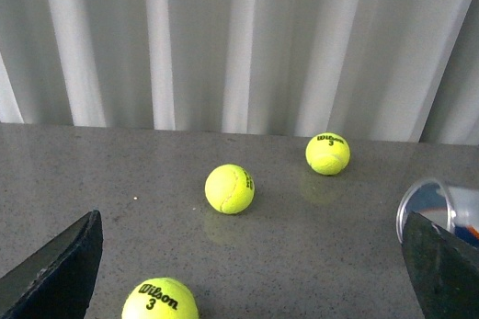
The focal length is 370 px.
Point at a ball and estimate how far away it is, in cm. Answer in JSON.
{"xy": [159, 312], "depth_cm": 30.9}
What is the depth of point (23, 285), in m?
0.070
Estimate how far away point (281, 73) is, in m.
0.658
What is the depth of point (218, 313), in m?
0.376
